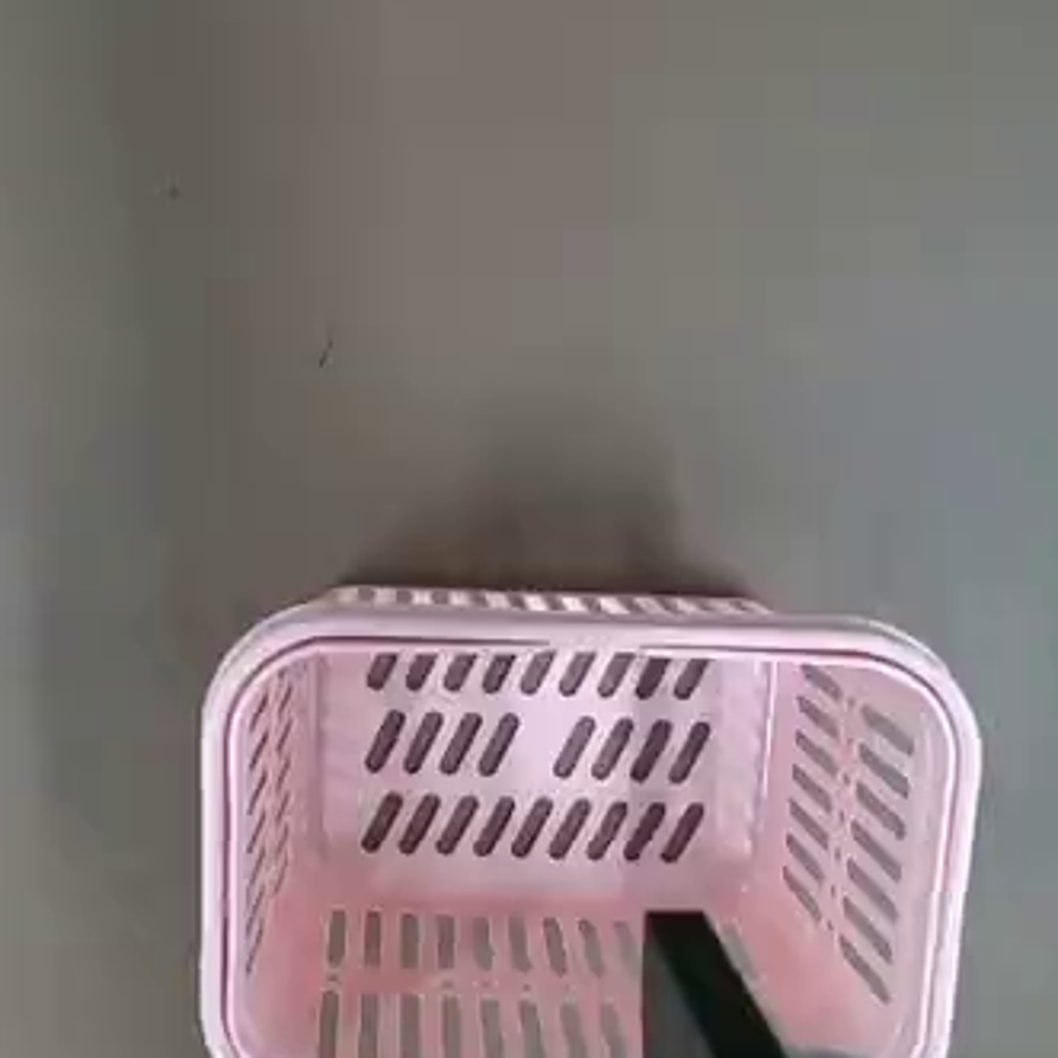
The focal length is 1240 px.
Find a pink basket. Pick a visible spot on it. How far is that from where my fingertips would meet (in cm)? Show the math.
Where the fingertips would meet: at (294, 922), depth ≈ 15.6 cm
Pink basket: at (461, 784), depth ≈ 59.9 cm
Forward = object depth - fingertip depth = 59.9 - 15.6 = 44.3 cm
Right of the fingertips ≈ 5.7 cm
Down from the fingertips ≈ 8.9 cm
Distance = sqrt(forward^2 + right^2 + down^2) = sqrt(44.3^2 + 5.7^2 + 8.9^2) = 45.5 cm
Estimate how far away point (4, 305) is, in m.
0.57
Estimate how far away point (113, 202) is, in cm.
56.4
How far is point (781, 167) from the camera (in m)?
0.55
